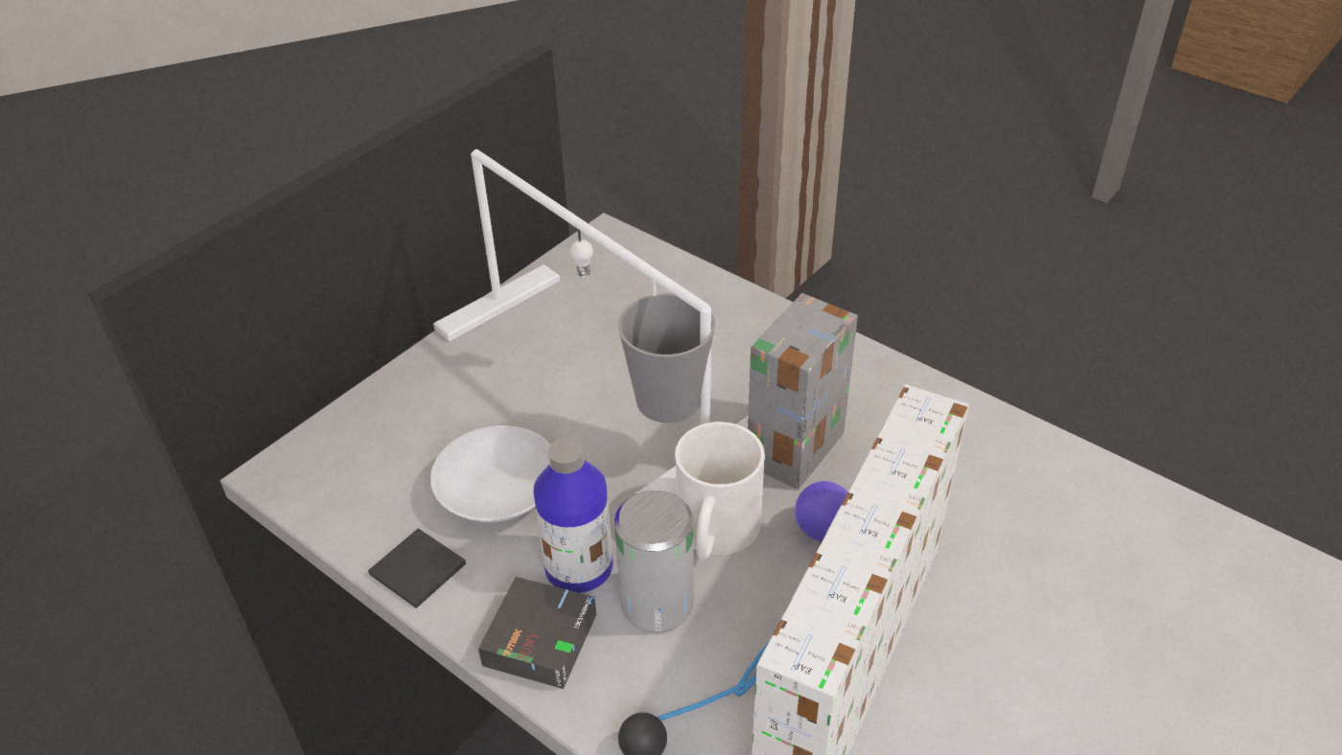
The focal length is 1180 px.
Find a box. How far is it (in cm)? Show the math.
Position in the image: (800, 387)
Edges: (786, 483), (808, 296)
Size in the image = sqrt((808 - 786)^2 + (483 - 296)^2) = 188 px
Physical size ≈ 18.7 cm
Distance from the camera = focal length * physical size / size in the image = 1180 * 18.7 / 188 = 117.4 cm
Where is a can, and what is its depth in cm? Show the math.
Position in the image: (655, 560)
Edges: (617, 562), (692, 560)
Size in the image = sqrt((692 - 617)^2 + (562 - 560)^2) = 75 px
Physical size ≈ 6.3 cm
Distance from the camera = focal length * physical size / size in the image = 1180 * 6.3 / 75 = 99.1 cm
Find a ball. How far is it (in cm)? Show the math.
Position in the image: (819, 508)
Edges: (803, 531), (829, 482)
Size in the image = sqrt((829 - 803)^2 + (531 - 482)^2) = 55 px
Physical size ≈ 5.1 cm
Distance from the camera = focal length * physical size / size in the image = 1180 * 5.1 / 55 = 109.4 cm
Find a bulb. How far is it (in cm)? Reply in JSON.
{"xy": [582, 257], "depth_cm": 115.8}
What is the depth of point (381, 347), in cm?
140.9
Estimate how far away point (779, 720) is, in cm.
82.5
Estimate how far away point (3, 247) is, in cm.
304.2
